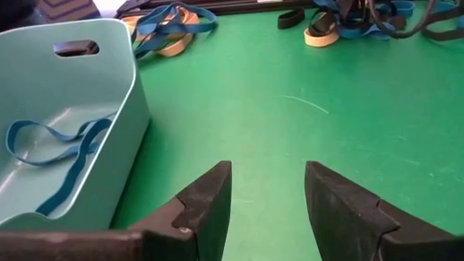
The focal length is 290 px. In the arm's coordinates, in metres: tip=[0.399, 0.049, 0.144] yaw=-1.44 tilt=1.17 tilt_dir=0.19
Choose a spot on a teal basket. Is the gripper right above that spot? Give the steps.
Teal basket: pixel (19, 82)
Where the gripper would land: below the picture
Offset right in the picture ≈ -0.300 m
Offset up in the picture ≈ 0.223 m
Picture right, in the arm's axes = (cos(yaw), sin(yaw)) = (cos(-1.44), sin(-1.44)) = (0.130, -0.991)
Picture up, in the arm's axes = (-sin(yaw), cos(yaw)) = (0.991, 0.130)
Move = offset right × picture right + offset up × picture up = -0.300 × (0.130, -0.991) + 0.223 × (0.991, 0.130) = (0.182, 0.326) m
Goal = tip + move = (0.399, 0.049) + (0.182, 0.326) = (0.581, 0.375) m
Length of the move = √(0.182² + 0.326²) = 0.373 m
Lined up (within 0.02 m)? 0.373 ≥ 0.02, so no
